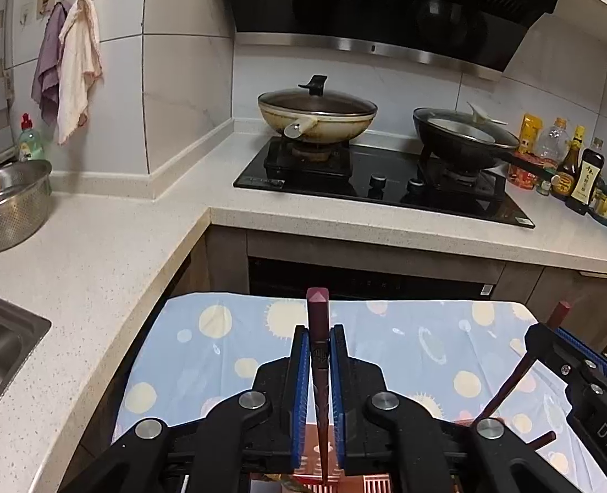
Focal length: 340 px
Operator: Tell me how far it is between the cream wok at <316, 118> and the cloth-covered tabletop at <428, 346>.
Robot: ~54.5 centimetres
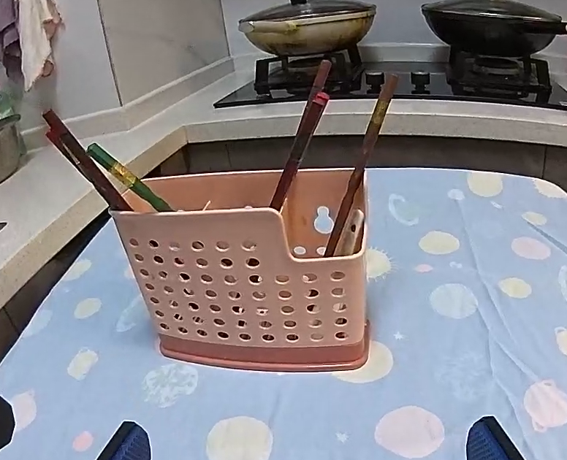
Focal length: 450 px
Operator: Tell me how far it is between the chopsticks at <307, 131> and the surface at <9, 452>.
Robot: ~34.8 centimetres
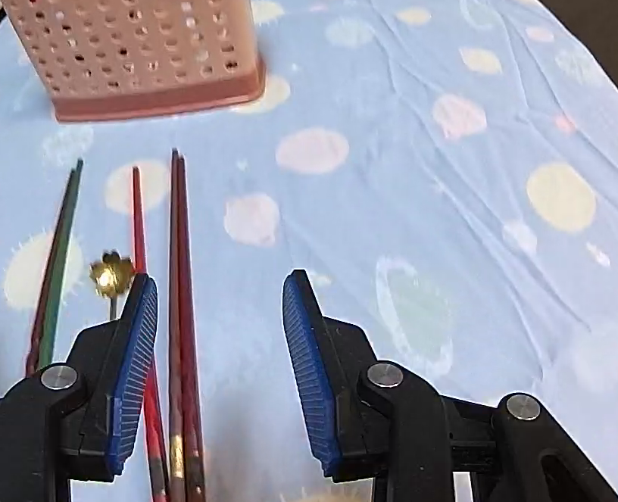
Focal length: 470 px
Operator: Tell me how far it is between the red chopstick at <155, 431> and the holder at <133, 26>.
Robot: ~25.8 centimetres
